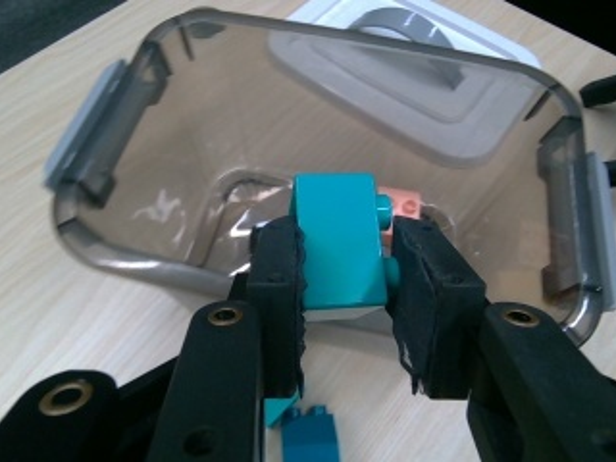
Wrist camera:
Prompt: farther from camera: the teal plastic building brick seen at (339, 247) or the spot at pixel (318, 56)?
Response: spot at pixel (318, 56)

Prompt: The spot at pixel (37, 335) — depth? (Unit: mm) Number only.
Response: 284

Prompt: distance camera the spot at pixel (137, 97)
(Unit: mm) Number only.
Response: 228

Prompt: If I drew a straight line from the spot at pixel (318, 56) to the teal plastic building brick seen at (339, 247), how long would it be? (Unit: mm) Number only.
Response: 182

Prompt: Which lies at a shorter distance from the camera: the spot at pixel (601, 203) or the spot at pixel (181, 212)?
Response: spot at pixel (601, 203)

